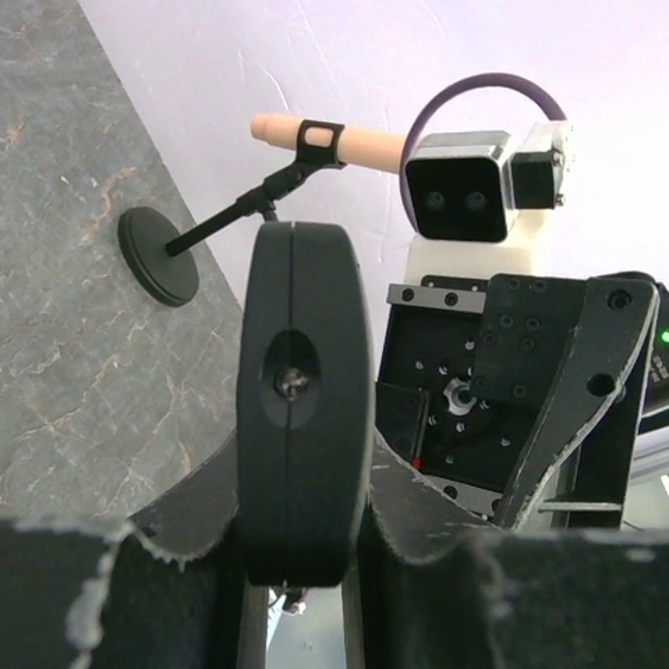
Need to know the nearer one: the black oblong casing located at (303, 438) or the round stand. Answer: the black oblong casing
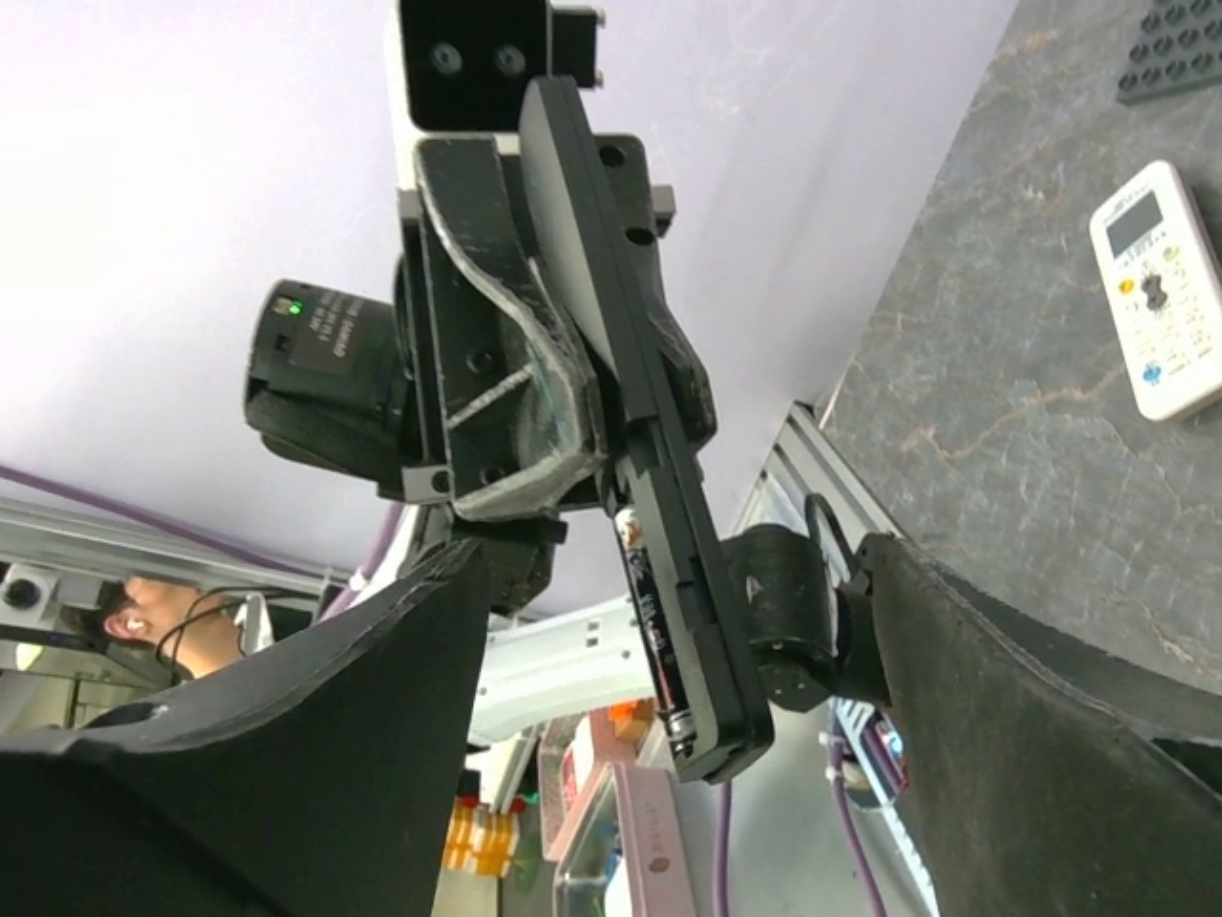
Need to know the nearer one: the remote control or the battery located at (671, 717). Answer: the battery
